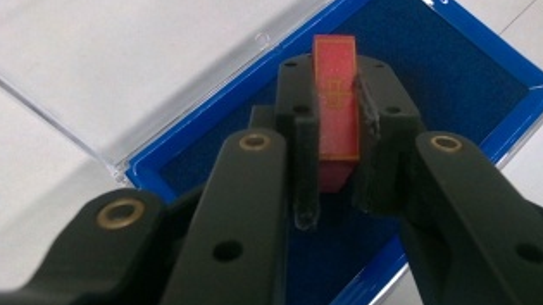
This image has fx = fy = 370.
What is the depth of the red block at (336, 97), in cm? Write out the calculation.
True size: about 4.7 cm
Opposite edges: (334, 34), (339, 189)
Apparent size = sqrt((339 - 334)^2 + (189 - 34)^2) = 155 px
Depth = focal length * true size / apparent size = 370 * 4.7 / 155 = 11.2 cm
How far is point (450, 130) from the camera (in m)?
0.128
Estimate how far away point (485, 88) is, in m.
0.134
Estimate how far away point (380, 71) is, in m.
0.106
